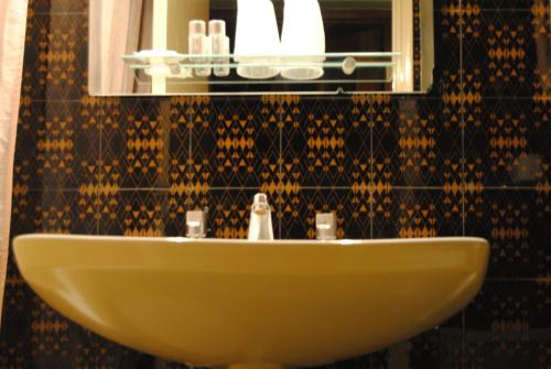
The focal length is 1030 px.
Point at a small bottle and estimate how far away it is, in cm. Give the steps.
Pixel: (219, 46)
Endpoints: (216, 19), (223, 76)
Apparent size = sqrt((223 - 216)^2 + (76 - 19)^2) = 57 px
Actual size: about 9.3 cm
Depth = focal length * actual size / apparent size = 1030 * 9.3 / 57 = 168.1 cm
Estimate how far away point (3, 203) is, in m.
1.597
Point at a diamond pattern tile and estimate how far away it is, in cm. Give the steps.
Pixel: (236, 142)
Endpoints: (213, 98), (269, 192)
Apparent size = sqrt((269 - 213)^2 + (192 - 98)^2) = 109 px
Actual size: about 17.8 cm
Depth = focal length * actual size / apparent size = 1030 * 17.8 / 109 = 168.2 cm
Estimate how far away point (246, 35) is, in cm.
163.5
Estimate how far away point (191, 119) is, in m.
1.687
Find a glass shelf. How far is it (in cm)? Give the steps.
Pixel: (330, 83)
Endpoints: (133, 72), (393, 72)
Apparent size = 393 - 133 = 260 px
Actual size: about 42.0 cm
Depth = focal length * actual size / apparent size = 1030 * 42.0 / 260 = 166.4 cm
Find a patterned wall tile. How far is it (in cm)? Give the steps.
Pixel: (323, 143)
Endpoints: (287, 99), (355, 181)
Apparent size = sqrt((355 - 287)^2 + (181 - 99)^2) = 107 px
Actual size: about 17.3 cm
Depth = focal length * actual size / apparent size = 1030 * 17.3 / 107 = 166.5 cm
